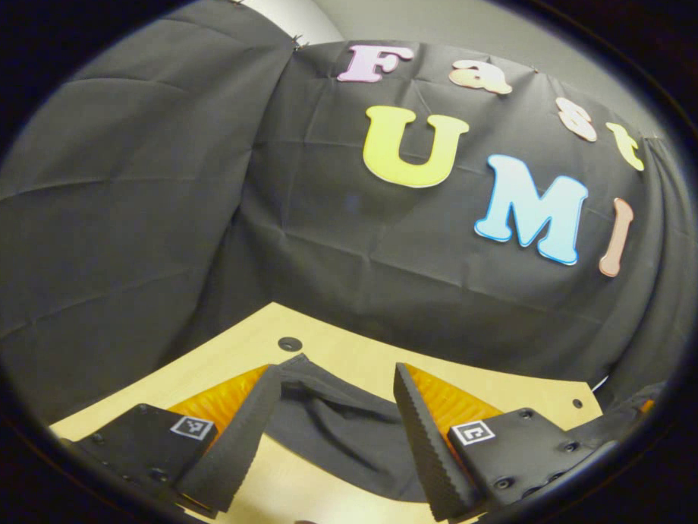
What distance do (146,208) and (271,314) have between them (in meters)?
0.696

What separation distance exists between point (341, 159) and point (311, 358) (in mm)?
789

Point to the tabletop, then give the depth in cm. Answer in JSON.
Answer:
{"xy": [356, 358], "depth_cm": 55.9}

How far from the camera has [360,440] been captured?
0.300 meters

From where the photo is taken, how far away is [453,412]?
80 mm

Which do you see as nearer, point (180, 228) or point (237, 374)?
point (237, 374)

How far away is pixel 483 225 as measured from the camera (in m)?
0.704

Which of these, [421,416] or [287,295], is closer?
[421,416]

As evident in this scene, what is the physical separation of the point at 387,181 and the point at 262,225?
59.8 centimetres

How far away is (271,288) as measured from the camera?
3.487 feet

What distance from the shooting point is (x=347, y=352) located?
1.899 ft

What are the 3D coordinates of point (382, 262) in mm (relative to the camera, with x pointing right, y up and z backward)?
(118, -1, -839)

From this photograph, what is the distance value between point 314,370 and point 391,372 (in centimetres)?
19.0

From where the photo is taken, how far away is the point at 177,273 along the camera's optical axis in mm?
917

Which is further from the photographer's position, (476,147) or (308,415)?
(476,147)

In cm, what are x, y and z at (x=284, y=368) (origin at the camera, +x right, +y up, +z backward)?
(-13.3, -25.3, -45.1)

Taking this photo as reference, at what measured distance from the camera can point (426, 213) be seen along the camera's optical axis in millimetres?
773

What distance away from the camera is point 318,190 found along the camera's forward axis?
3.022 feet

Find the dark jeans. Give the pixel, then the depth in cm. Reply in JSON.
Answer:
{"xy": [341, 434], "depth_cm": 30.9}
